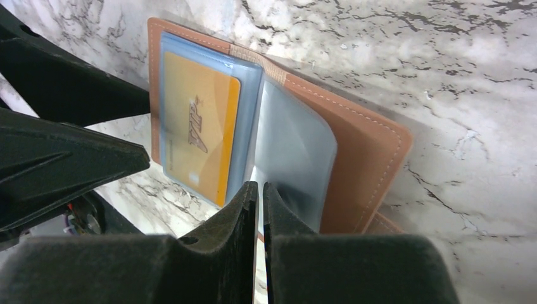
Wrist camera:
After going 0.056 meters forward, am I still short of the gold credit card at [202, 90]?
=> Nope
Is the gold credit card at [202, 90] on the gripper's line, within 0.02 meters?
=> Nope
